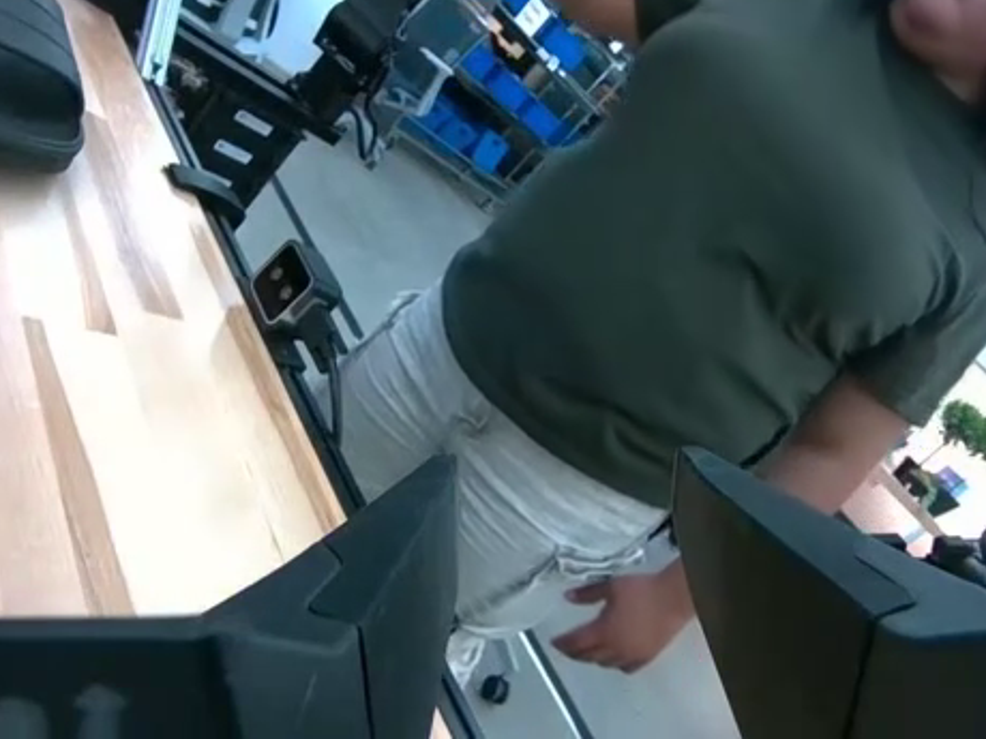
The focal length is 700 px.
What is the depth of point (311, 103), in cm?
80.8
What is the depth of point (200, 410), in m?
0.326
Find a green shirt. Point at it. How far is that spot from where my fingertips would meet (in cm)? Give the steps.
Where the fingertips would meet: at (563, 481), depth ≈ 11.0 cm
Green shirt: at (772, 243), depth ≈ 48.2 cm
Forward = object depth - fingertip depth = 48.2 - 11.0 = 37.2 cm
Right of the fingertips ≈ 18.0 cm
Down from the fingertips ≈ -10.1 cm
Distance = √(forward² + right² + down²) = √(37.2² + 18.0² + (-10.1)²) = 42.5 cm
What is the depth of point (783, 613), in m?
0.072
